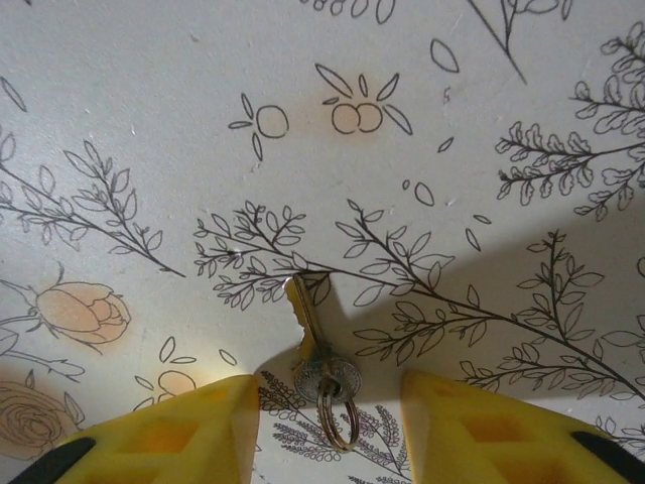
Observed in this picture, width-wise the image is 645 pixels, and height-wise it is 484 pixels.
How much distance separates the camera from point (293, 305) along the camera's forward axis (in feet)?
0.272

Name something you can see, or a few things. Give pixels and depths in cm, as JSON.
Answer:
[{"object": "flat key", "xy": [312, 348], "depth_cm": 8.7}]

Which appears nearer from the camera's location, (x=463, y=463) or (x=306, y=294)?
(x=463, y=463)

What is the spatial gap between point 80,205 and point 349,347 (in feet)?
0.202

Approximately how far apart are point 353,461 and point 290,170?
7.8 cm

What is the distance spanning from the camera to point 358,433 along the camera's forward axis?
9.8cm

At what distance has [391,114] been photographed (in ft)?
0.224

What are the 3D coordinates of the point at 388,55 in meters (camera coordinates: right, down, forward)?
(0.010, -0.031, 0.064)

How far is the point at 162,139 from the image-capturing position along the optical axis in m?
0.069

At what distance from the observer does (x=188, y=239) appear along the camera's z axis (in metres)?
0.077

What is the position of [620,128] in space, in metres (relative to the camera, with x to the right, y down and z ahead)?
(0.053, -0.020, 0.070)

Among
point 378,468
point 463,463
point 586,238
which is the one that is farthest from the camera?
point 378,468

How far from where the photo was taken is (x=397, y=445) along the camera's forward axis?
10.0 cm

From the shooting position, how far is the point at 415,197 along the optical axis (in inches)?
2.92

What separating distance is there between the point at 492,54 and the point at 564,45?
0.47 inches

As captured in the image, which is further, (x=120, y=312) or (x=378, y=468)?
(x=378, y=468)

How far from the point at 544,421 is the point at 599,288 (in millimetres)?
34

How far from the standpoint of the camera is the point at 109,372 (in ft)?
0.295
